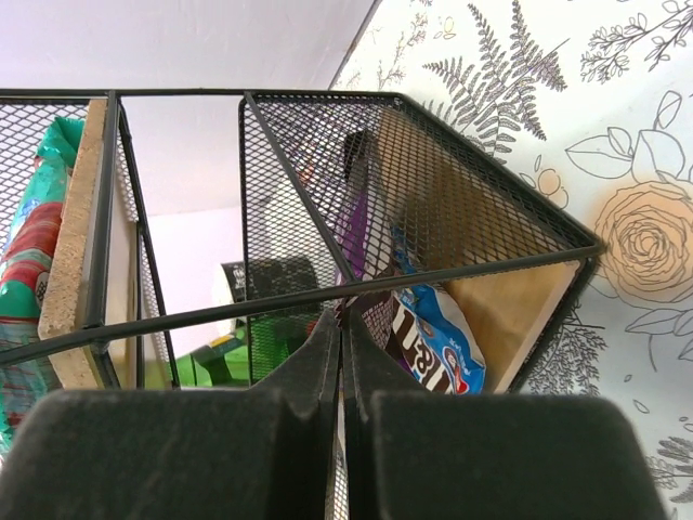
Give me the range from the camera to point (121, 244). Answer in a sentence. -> The depth is 155 mm.
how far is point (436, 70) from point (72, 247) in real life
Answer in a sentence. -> They're about 189 mm apart.
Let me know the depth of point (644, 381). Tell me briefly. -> Close to 140 mm.
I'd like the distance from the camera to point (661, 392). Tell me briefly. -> About 136 mm from the camera.
